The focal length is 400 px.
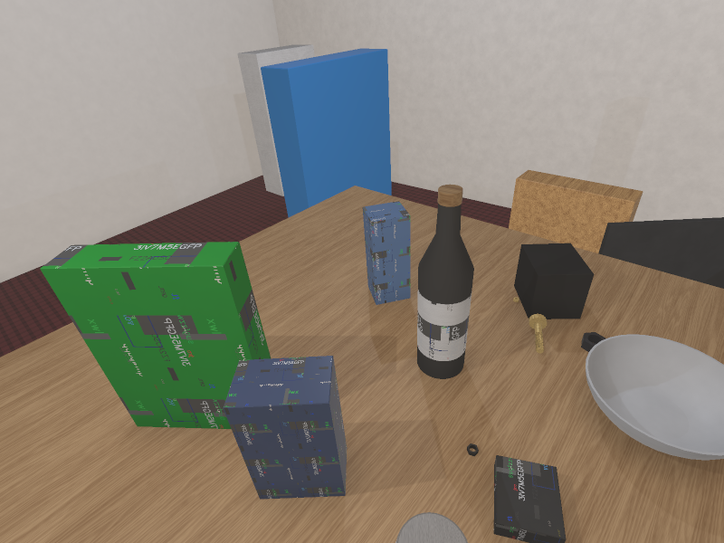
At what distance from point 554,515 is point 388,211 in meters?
0.496

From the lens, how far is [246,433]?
0.420 m

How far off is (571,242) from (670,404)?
1.890 meters

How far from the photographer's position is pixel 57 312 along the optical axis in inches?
91.74

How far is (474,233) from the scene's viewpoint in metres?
1.007

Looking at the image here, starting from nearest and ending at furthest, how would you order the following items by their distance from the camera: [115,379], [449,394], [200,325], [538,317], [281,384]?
[281,384] → [200,325] → [115,379] → [449,394] → [538,317]

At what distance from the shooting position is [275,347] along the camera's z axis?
71.5cm

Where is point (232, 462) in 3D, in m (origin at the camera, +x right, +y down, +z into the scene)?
(-0.174, 0.256, 0.537)

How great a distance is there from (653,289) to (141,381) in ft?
2.953

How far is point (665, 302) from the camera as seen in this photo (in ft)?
2.442

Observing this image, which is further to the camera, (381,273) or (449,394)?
(381,273)

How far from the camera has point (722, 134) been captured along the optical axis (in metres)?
2.112

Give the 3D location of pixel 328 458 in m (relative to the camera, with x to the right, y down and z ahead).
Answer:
(-0.037, 0.207, 0.446)

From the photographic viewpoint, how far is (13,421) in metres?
0.618

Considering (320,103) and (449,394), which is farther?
(320,103)

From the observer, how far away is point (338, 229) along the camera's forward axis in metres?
1.071

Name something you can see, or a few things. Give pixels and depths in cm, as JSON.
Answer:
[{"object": "box", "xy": [163, 324], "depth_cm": 47.1}, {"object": "nut", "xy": [591, 340], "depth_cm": 67.3}, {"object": "bottle", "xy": [444, 292], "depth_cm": 53.7}]

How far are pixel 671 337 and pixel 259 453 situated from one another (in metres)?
0.678
